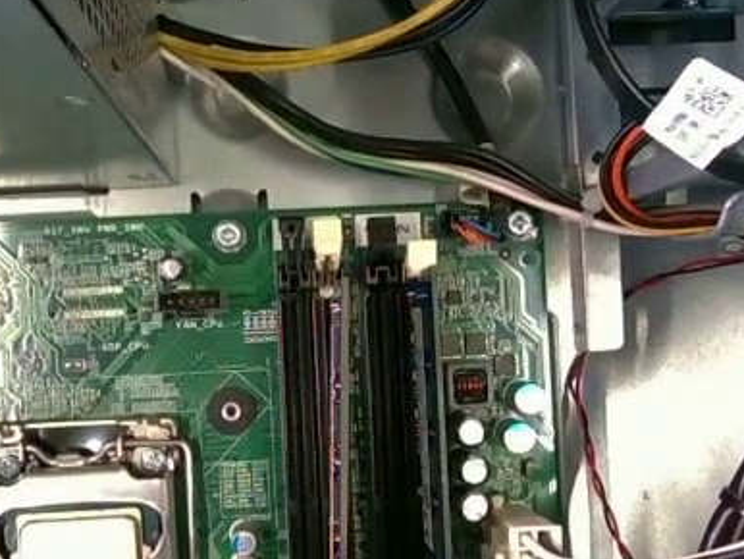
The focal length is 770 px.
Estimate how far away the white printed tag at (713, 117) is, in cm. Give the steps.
Real size ≈ 1.3 cm
Edge pixels: (673, 86), (739, 137)
Size in pixels = sqrt((739 - 673)^2 + (137 - 86)^2) = 83 px
Depth = focal length * real size / size in pixels = 770 * 1.3 / 83 = 12.1 cm
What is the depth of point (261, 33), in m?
0.202
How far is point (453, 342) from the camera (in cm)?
18.9
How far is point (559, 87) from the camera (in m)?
0.201
